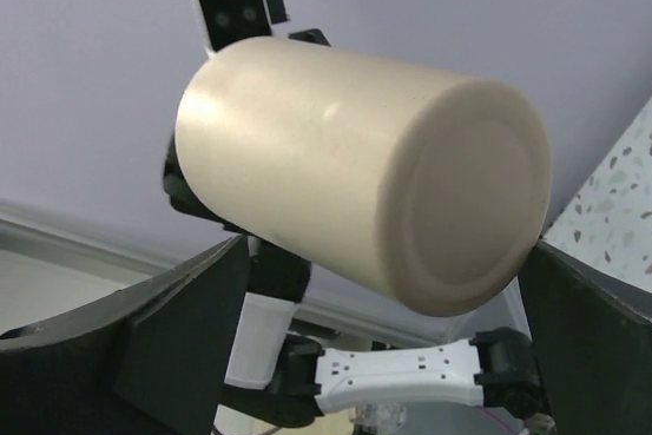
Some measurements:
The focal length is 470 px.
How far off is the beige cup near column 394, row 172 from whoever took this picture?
10.2 centimetres
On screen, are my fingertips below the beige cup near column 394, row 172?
yes
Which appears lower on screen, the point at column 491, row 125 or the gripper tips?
the gripper tips
